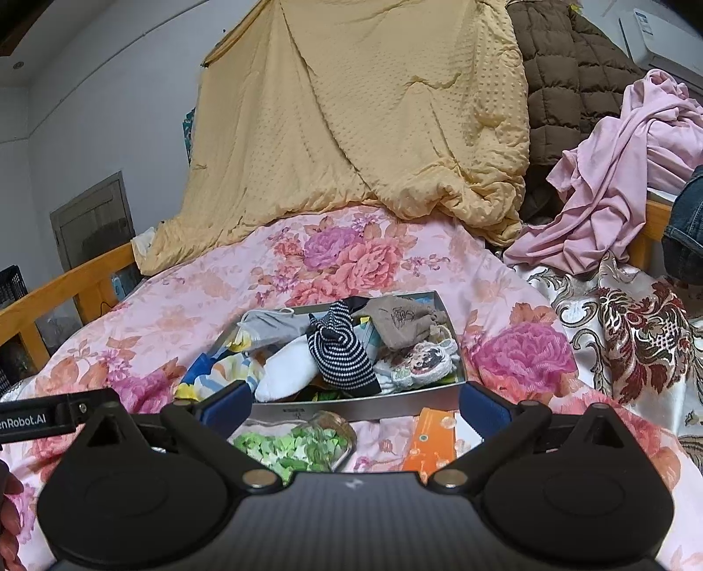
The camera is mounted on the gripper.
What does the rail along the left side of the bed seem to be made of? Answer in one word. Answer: Wood
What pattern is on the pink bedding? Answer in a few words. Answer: Large pink and purple flowers
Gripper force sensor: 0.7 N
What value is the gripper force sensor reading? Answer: The gripper force sensor reads 0.7 N.
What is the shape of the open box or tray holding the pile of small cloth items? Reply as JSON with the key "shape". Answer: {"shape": "rectangular"}
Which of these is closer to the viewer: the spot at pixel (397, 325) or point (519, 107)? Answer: The spot at pixel (397, 325) is in front.
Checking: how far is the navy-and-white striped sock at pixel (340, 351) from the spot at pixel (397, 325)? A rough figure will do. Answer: Around 3in, point to point.
